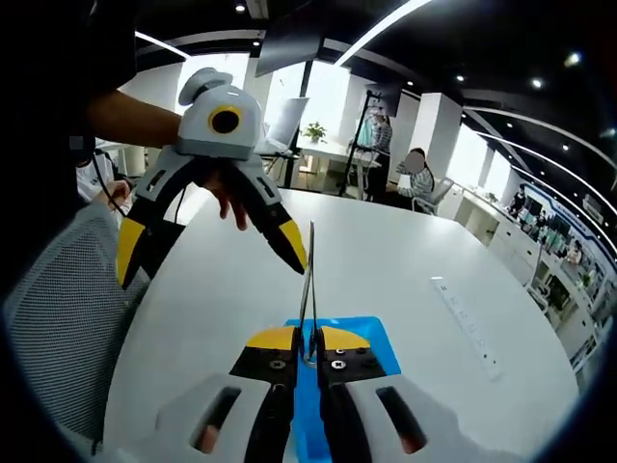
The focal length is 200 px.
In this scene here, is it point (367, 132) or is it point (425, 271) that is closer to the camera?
point (425, 271)

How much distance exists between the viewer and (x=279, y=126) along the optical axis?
2.744 feet

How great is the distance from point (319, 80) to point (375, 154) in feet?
8.093

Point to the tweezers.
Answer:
(309,264)

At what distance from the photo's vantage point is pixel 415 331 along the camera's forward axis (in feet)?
0.929

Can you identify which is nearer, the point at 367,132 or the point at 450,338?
the point at 450,338

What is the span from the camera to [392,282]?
389 millimetres

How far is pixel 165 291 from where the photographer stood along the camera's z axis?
0.820ft

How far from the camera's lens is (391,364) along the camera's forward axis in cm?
18.5

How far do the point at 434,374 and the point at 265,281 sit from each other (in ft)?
1.033

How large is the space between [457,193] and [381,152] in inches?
70.29

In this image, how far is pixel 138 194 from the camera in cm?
11.5

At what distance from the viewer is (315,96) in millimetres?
3368

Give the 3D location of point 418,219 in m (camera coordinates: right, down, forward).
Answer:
(0.458, -0.070, 0.770)

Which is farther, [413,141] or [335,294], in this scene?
[413,141]

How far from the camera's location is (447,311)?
1.088ft

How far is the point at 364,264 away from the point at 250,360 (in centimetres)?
38.1

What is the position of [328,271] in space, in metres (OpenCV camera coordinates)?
(0.035, 0.067, 0.383)
